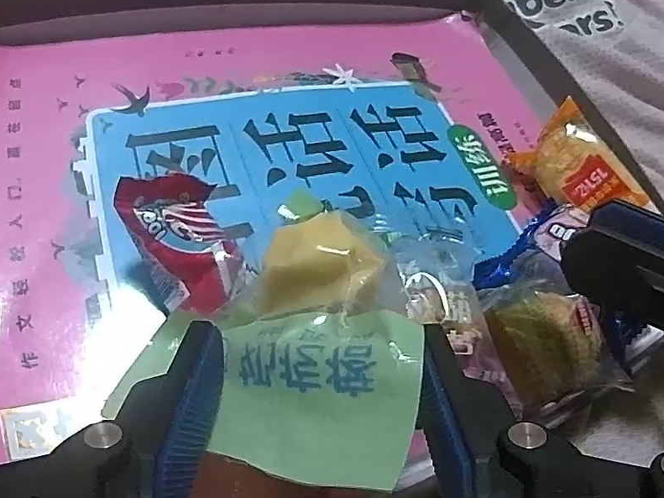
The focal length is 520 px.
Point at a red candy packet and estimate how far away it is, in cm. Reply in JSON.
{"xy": [194, 265], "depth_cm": 14.5}
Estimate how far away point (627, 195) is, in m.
0.202
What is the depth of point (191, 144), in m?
0.201
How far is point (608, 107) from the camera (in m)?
0.292
